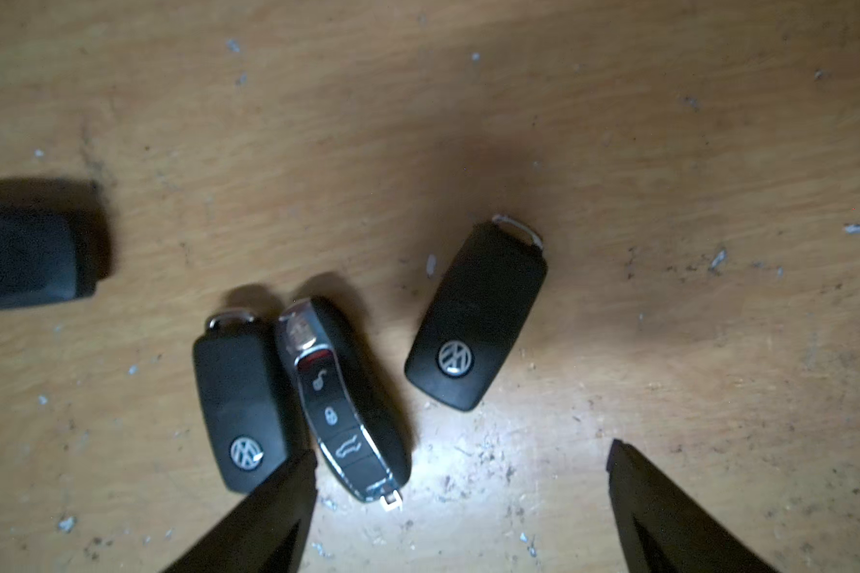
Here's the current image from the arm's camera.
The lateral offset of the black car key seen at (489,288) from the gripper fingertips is 0.4 inches to the right.
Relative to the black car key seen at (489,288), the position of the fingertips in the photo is lower.
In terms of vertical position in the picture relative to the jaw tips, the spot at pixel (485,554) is further down.
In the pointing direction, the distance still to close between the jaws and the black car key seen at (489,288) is 1.5 inches.
